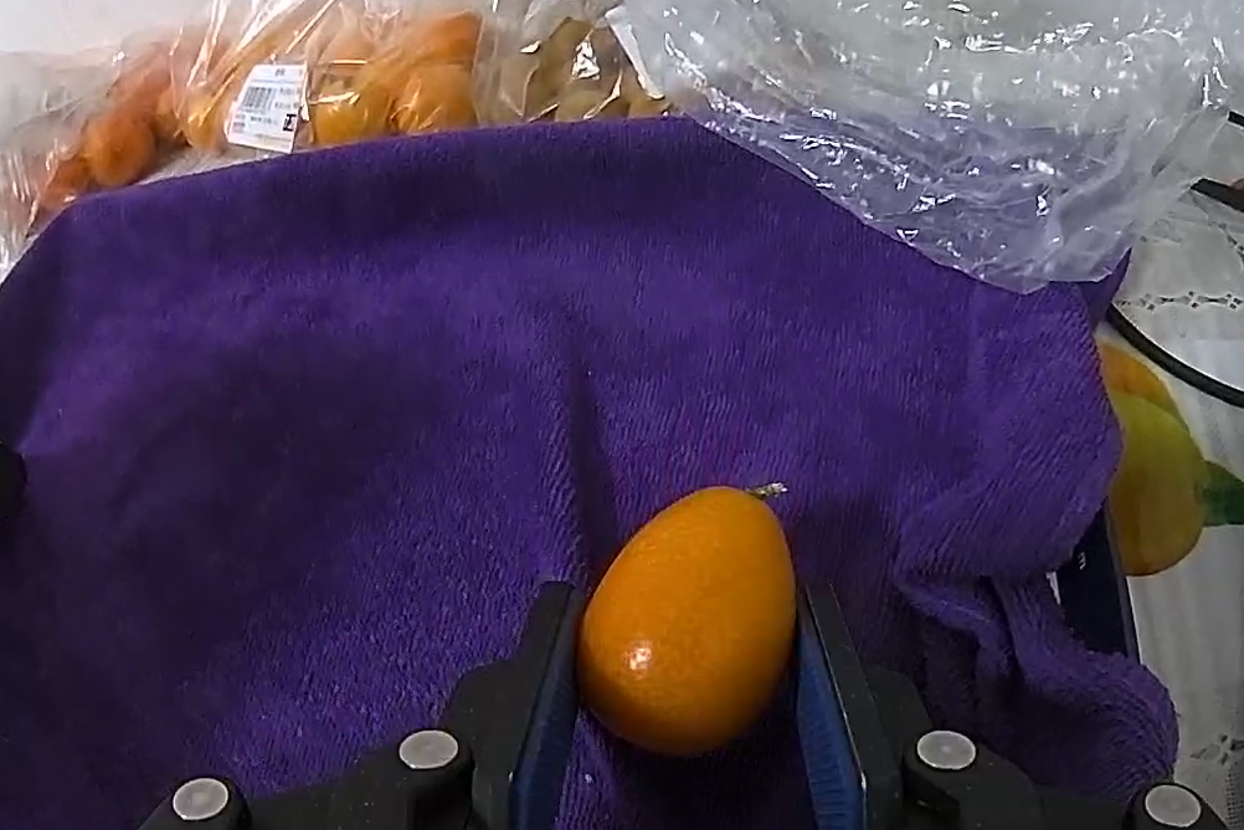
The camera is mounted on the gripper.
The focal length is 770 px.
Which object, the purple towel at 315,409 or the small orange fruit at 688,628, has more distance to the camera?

purple towel

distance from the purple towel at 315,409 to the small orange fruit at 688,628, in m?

0.127

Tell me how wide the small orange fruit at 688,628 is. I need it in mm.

28

